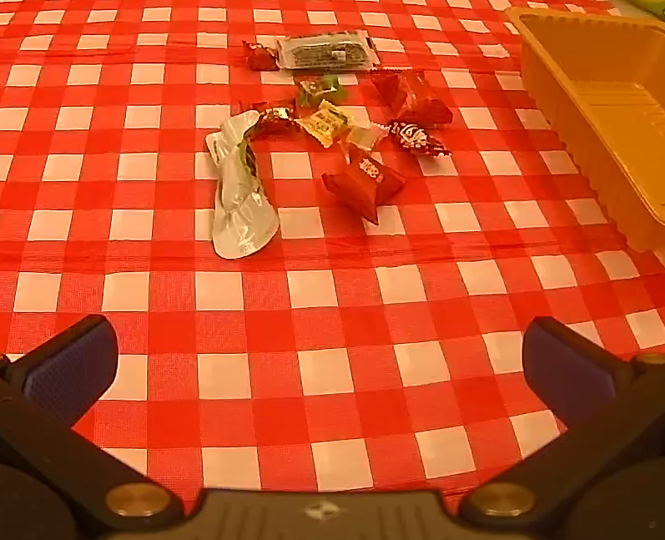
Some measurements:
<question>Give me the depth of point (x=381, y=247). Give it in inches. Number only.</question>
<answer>15.5</answer>
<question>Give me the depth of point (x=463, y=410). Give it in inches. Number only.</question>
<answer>12.9</answer>
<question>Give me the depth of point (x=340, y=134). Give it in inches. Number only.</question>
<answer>17.9</answer>
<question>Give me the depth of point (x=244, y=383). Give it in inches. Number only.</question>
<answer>12.7</answer>
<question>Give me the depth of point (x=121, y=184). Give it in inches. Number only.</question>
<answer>15.7</answer>
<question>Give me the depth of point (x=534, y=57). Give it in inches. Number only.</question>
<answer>19.0</answer>
